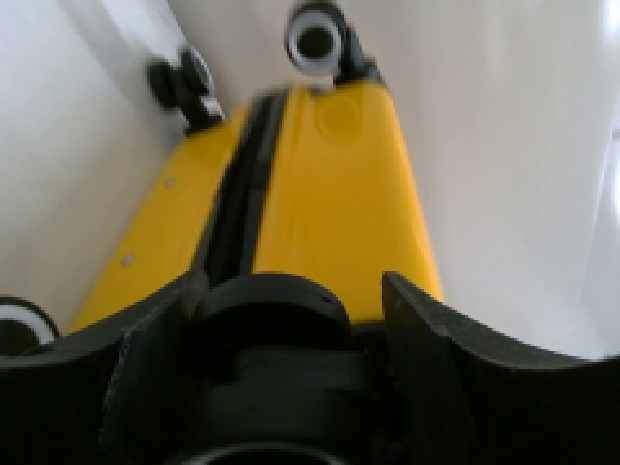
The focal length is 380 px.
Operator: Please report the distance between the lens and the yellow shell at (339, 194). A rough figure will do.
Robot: 22 centimetres
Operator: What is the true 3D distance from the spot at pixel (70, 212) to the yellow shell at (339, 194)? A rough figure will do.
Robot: 19 centimetres
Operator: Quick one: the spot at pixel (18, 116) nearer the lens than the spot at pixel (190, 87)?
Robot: yes
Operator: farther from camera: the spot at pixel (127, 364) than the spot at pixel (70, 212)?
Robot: no
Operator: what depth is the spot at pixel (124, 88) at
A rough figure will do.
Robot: 34 centimetres
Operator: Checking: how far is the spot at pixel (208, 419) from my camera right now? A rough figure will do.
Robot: 8 centimetres
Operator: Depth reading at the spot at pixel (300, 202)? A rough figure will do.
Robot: 22 centimetres
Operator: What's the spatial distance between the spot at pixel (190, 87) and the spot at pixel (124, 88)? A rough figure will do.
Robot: 6 centimetres
